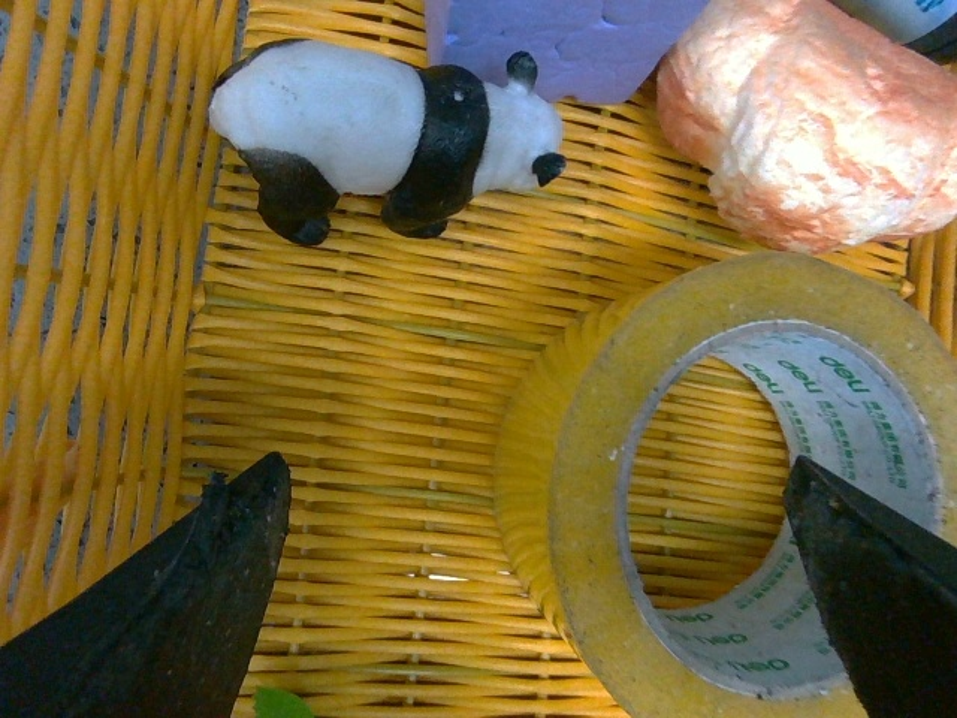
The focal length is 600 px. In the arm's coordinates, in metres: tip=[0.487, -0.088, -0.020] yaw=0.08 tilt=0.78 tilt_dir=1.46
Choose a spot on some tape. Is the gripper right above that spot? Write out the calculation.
Tape: pixel (856, 377)
Where the gripper would land: (467, 489)
Error right in the image ≈ 0.085 m
Error up in the image ≈ 0.026 m
Image right, in the arm's axes = (cos(yaw), sin(yaw)) = (cos(0.08), sin(0.08)) = (0.997, 0.080)
Image up, in the arm's axes = (-sin(yaw), cos(yaw)) = (-0.080, 0.997)
Move = error right × image right + error up × image up = 0.085 × (0.997, 0.080) + 0.026 × (-0.080, 0.997) = (0.083, 0.033) m
Target = tip + move = (0.487, -0.088) + (0.083, 0.033) = (0.570, -0.055) m
Length of the move = √(0.083² + 0.033²) = 0.089 m
Lined up (within 0.02 m)? 0.089 ≥ 0.02, so no
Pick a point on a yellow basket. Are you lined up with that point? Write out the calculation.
Yellow basket: pixel (367, 355)
Where the gripper would land: (467, 489)
Error right in the image ≈ -0.029 m
Error up in the image ≈ 0.034 m
Image right, in the arm's axes = (cos(yaw), sin(yaw)) = (cos(0.08), sin(0.08)) = (0.997, 0.080)
Image up, in the arm's axes = (-sin(yaw), cos(yaw)) = (-0.080, 0.997)
Move = error right × image right + error up × image up = -0.029 × (0.997, 0.080) + 0.034 × (-0.080, 0.997) = (-0.032, 0.032) m
Target = tip + move = (0.487, -0.088) + (-0.032, 0.032) = (0.455, -0.056) m
Length of the move = √((-0.032)² + 0.032²) = 0.045 m
Lined up (within 0.02 m)? 0.045 ≥ 0.02, so no
